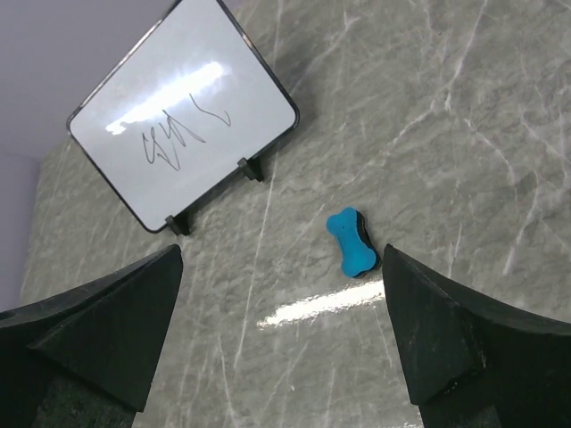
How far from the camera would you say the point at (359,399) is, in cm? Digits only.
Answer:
33.6
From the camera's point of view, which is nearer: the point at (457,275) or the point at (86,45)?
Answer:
point at (457,275)
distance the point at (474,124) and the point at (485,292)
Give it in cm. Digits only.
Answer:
16.6
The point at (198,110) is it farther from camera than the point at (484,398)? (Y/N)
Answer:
Y
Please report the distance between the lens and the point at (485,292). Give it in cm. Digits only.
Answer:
30.5
